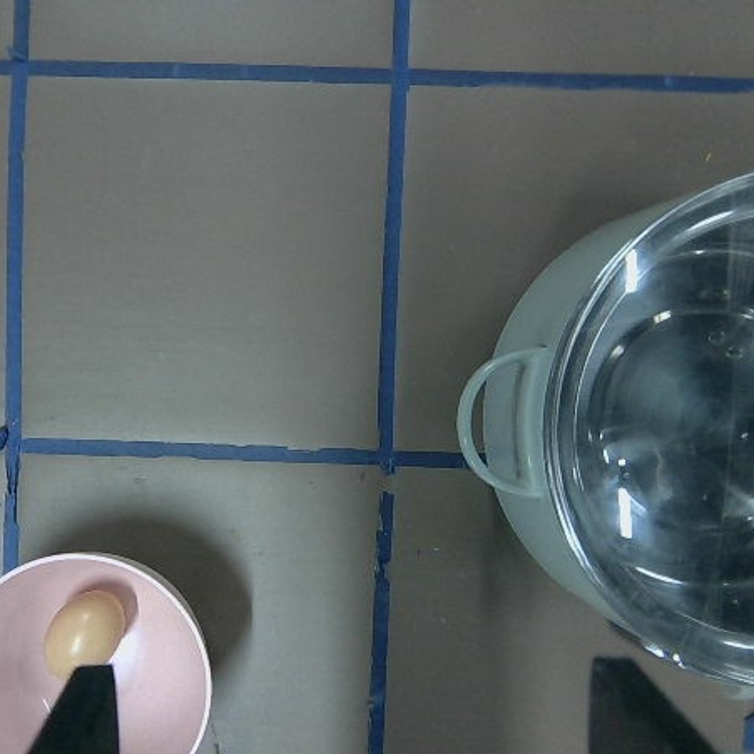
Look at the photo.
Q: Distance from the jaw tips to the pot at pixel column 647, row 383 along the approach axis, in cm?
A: 29.5 centimeters
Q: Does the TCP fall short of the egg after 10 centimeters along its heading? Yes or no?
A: yes
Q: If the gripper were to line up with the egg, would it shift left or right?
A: left
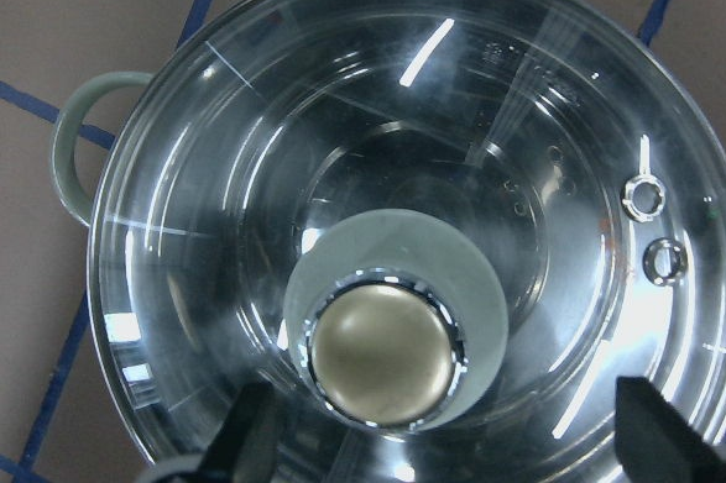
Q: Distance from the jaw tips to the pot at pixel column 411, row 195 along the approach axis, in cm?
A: 15.0 centimeters
